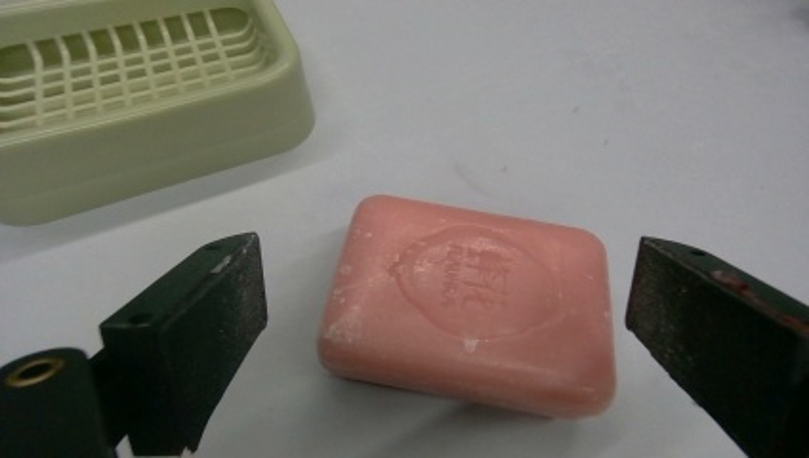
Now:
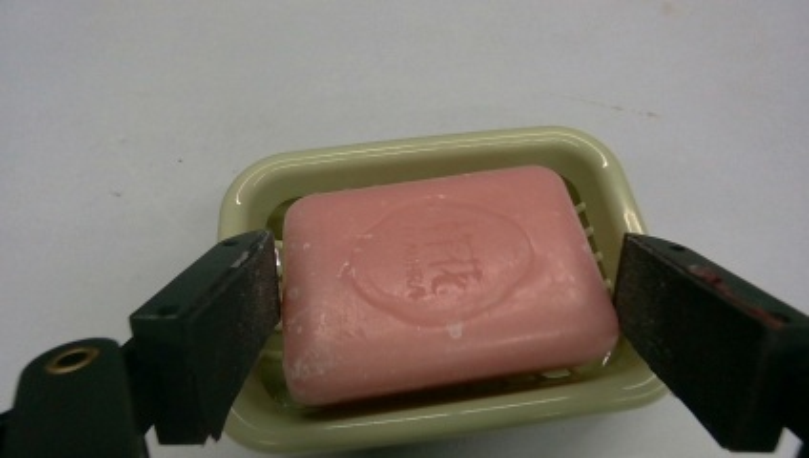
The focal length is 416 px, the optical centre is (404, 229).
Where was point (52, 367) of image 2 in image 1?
on the gripper
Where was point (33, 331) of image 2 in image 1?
out of view
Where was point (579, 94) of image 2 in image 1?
out of view
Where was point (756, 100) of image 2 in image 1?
out of view
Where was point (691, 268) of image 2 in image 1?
on the gripper
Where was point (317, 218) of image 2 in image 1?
moved
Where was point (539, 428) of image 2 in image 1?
[242, 168]
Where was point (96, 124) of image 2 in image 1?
out of view
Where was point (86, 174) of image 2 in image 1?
out of view
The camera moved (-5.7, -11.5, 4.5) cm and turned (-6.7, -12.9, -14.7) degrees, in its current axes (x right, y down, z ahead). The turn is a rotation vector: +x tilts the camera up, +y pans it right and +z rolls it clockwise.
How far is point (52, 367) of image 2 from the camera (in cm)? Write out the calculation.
In image 1: it moves with the camera, so can't triangulate
Depth by eye ~ 5.9 cm
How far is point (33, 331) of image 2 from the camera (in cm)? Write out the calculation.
In image 1: out of view, so can't triangulate
Depth by eye ~ 13.9 cm
